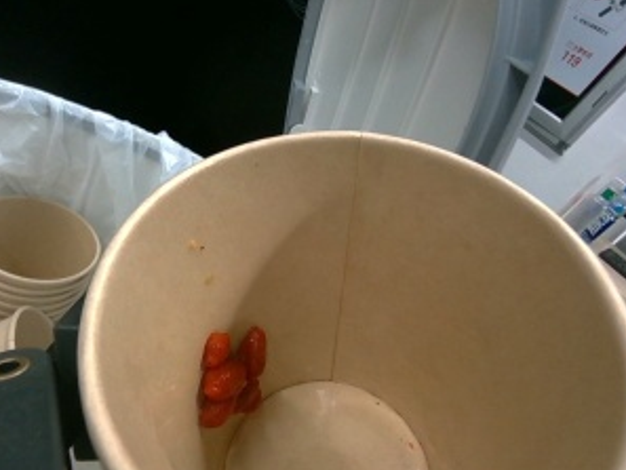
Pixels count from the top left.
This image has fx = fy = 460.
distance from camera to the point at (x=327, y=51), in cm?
The camera is 25.6 cm from the point at (x=327, y=51).

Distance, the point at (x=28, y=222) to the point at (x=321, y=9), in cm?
Best guess: 22.4 cm.

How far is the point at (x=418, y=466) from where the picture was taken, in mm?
Roughly 132 mm from the viewpoint.

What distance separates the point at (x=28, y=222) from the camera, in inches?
Approximately 11.2 in.

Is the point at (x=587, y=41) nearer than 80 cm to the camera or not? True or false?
False

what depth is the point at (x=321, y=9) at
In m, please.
0.256 m, roughly.

